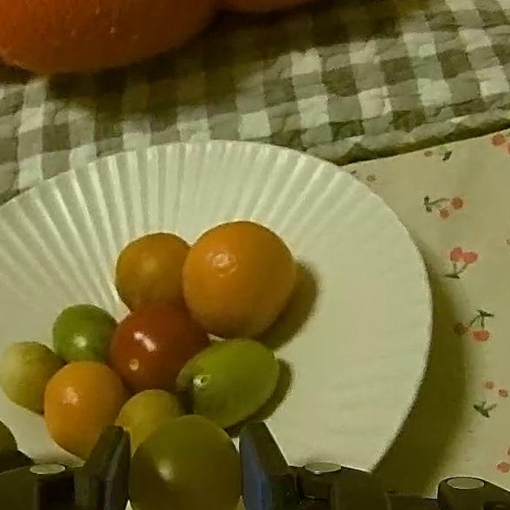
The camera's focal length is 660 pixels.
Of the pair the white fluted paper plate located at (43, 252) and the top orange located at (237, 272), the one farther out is the white fluted paper plate.
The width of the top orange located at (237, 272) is 3.7 cm.
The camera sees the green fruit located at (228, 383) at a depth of 20.0 cm.
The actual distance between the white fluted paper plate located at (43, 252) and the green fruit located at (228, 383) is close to 12.3 cm.
